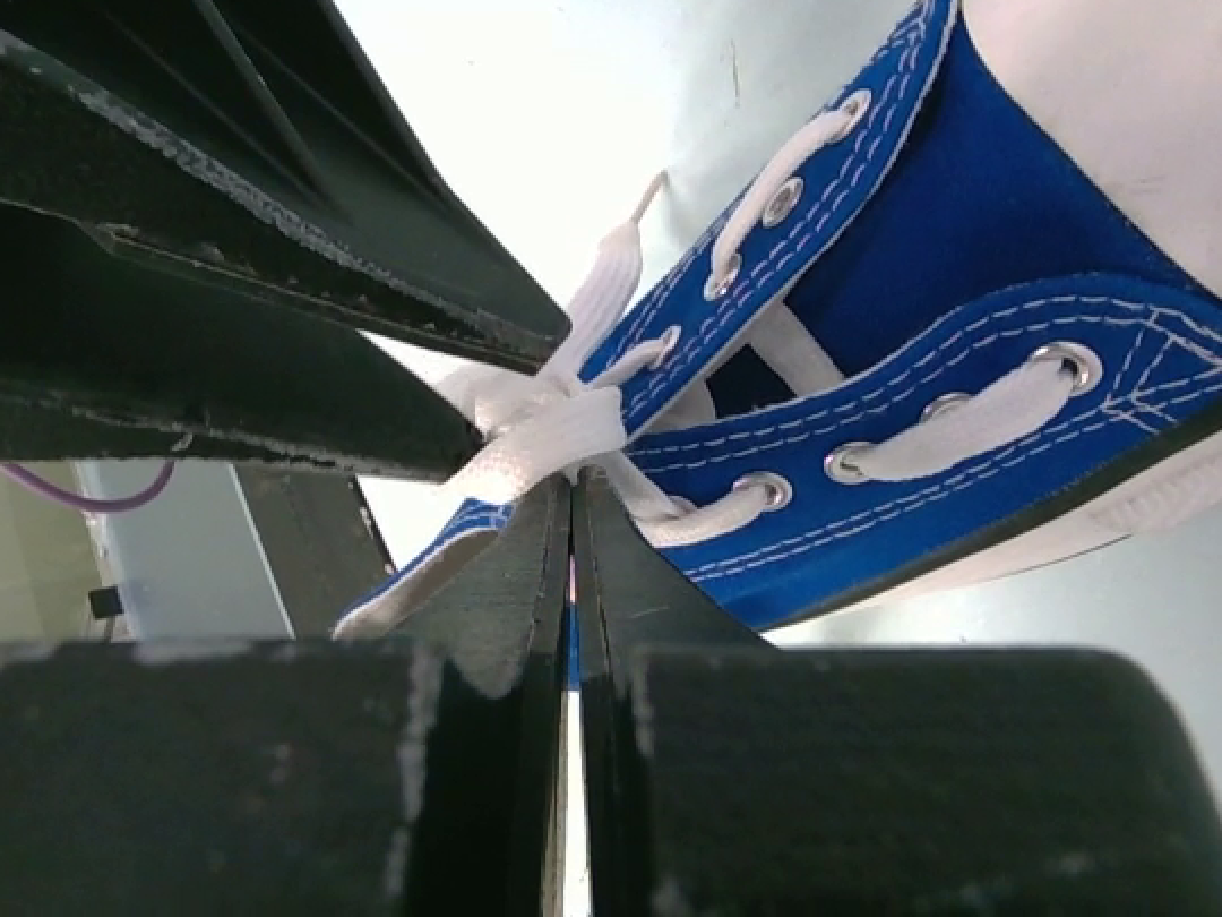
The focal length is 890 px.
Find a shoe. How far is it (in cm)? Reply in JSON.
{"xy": [974, 345], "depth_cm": 12.6}
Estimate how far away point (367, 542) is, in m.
0.393
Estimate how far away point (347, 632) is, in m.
0.228
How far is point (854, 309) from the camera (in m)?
0.144
